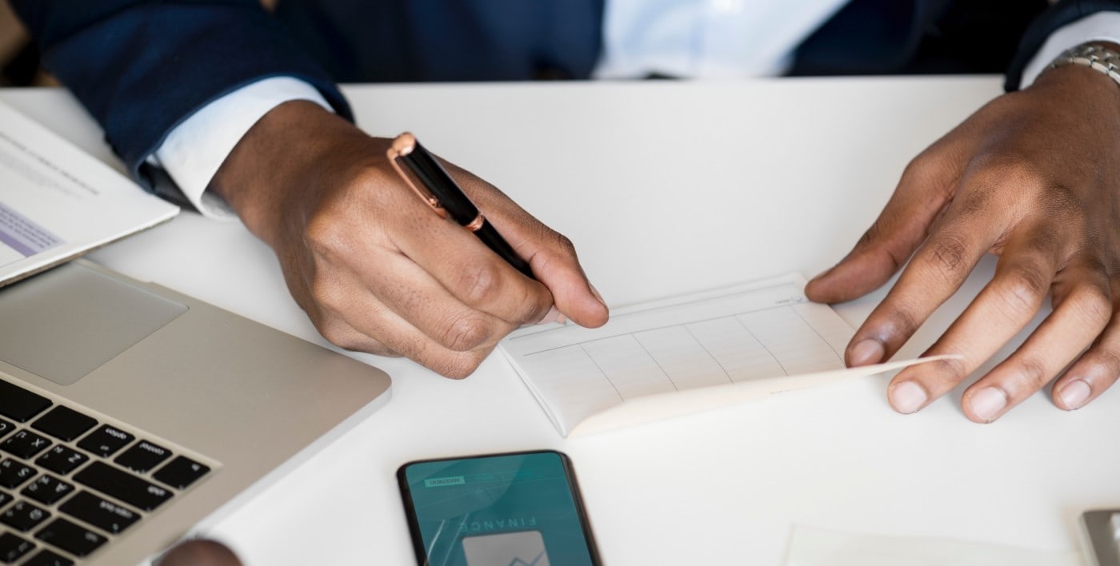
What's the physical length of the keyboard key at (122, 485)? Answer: 37 millimeters
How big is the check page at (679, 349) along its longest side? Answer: 157 millimeters
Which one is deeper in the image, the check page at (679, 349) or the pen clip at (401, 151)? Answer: The check page
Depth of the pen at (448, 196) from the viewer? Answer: 614 millimeters
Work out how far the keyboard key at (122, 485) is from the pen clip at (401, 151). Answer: 177 millimeters
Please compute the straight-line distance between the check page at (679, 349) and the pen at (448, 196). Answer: 148 millimeters
